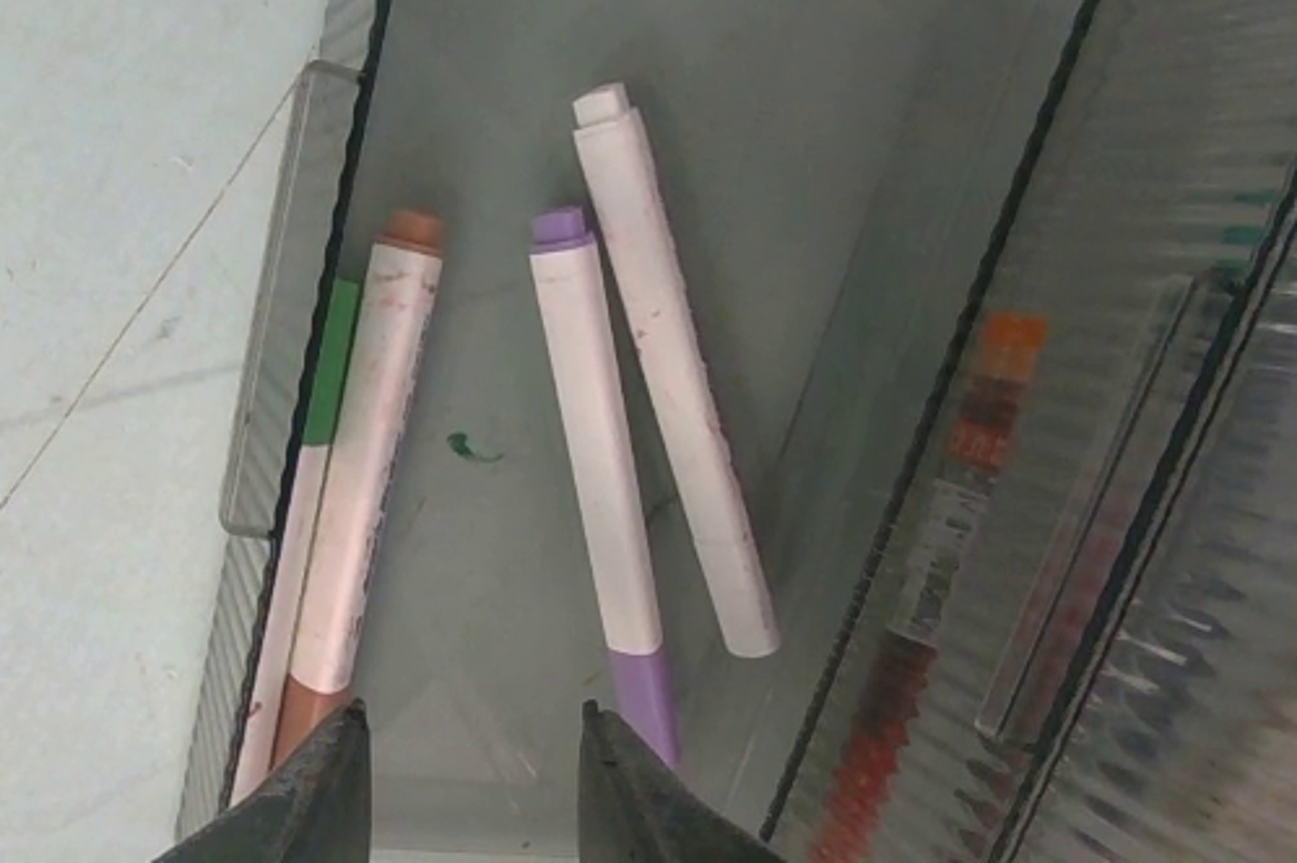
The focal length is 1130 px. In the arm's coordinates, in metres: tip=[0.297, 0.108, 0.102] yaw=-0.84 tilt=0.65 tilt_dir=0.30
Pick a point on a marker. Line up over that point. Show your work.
Marker: pixel (609, 126)
Where the gripper would land: (358, 573)
Offset right in the image ~ 0.049 m
Offset up in the image ~ 0.083 m
Image right, in the arm's axes = (cos(yaw), sin(yaw)) = (cos(-0.84), sin(-0.84)) = (0.667, -0.745)
Image up, in the arm's axes = (-sin(yaw), cos(yaw)) = (0.745, 0.667)
Move = offset right * image right + offset up * image up = 0.049 * (0.667, -0.745) + 0.083 * (0.745, 0.667) = (0.095, 0.019) m
New position = tip + move = (0.297, 0.108) + (0.095, 0.019) = (0.392, 0.127) m
Distance to move = sqrt(0.095**2 + 0.019**2) = 0.097 m
Lined up before moving (within 0.02 m)? 0.097 >= 0.02, so no
